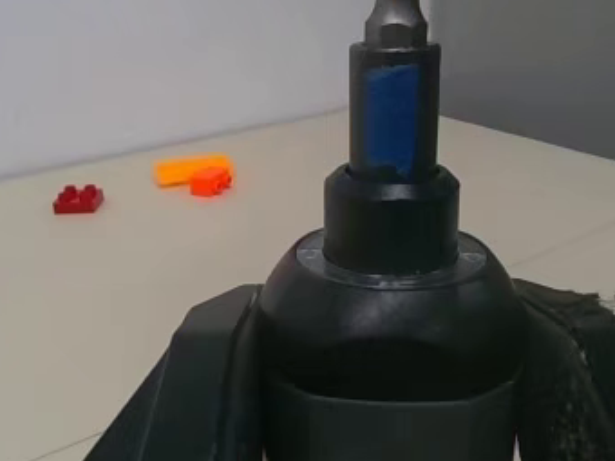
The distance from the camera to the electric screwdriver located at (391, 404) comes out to 0.08 m.
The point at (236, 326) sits 0.08 m from the camera.
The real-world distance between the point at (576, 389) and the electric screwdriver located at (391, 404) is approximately 0.02 m.
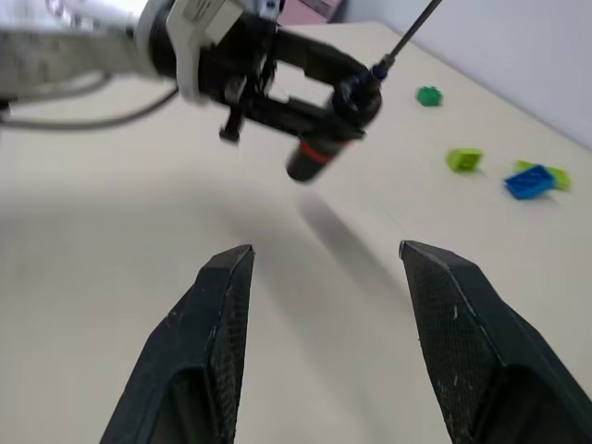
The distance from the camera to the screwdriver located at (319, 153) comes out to 0.24 m.
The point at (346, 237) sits 0.36 m from the camera.
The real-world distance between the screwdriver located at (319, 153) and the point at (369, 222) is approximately 0.16 m.
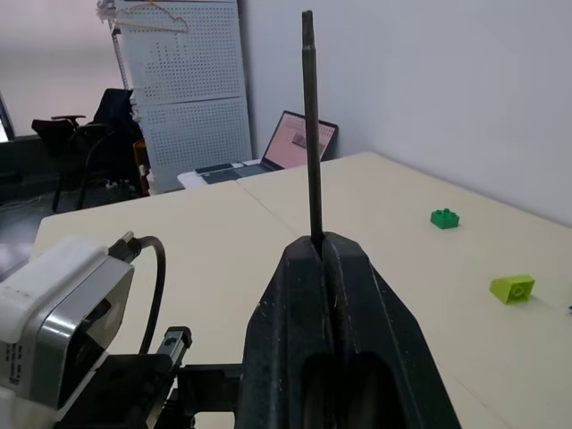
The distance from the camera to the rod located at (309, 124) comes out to 0.09 m.
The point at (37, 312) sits 0.10 m from the camera.
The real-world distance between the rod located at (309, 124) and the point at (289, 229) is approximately 0.49 m.
